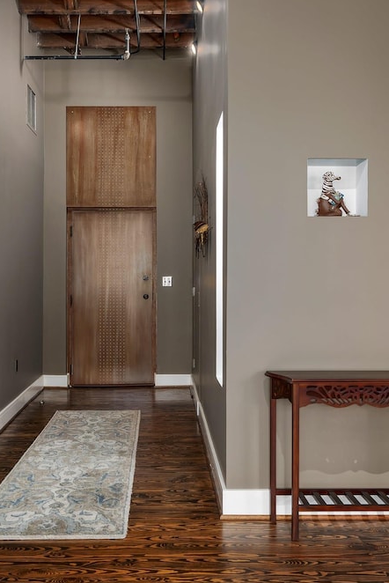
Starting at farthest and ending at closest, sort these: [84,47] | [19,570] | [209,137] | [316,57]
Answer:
[84,47] > [209,137] > [316,57] > [19,570]

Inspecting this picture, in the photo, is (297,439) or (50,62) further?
(50,62)

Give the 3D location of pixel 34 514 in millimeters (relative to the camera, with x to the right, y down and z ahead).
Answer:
(-775, 1077, 2678)

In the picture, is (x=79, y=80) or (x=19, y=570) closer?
(x=19, y=570)

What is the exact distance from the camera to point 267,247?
2.72 m

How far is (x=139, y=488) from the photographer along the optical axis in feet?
10.1

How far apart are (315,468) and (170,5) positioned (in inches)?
157

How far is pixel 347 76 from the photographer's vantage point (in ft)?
8.87

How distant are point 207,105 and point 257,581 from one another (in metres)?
3.01

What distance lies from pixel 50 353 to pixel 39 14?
3.39m

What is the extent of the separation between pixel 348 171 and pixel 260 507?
173cm

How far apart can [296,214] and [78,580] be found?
185cm

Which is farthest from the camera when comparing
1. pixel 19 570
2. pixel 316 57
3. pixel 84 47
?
pixel 84 47

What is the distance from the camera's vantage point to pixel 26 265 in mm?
5105

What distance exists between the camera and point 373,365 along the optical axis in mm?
2772

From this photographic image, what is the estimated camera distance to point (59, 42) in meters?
5.45

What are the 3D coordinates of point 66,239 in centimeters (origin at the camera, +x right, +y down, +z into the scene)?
(-138, -57, 585)

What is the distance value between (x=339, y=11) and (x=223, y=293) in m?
1.50

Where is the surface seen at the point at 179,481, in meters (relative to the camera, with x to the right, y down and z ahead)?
(-0.09, 1.08, 3.20)

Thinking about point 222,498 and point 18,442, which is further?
point 18,442

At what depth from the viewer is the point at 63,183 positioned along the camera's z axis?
582 cm

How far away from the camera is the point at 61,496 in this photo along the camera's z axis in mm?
2895

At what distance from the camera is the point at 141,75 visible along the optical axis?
228 inches
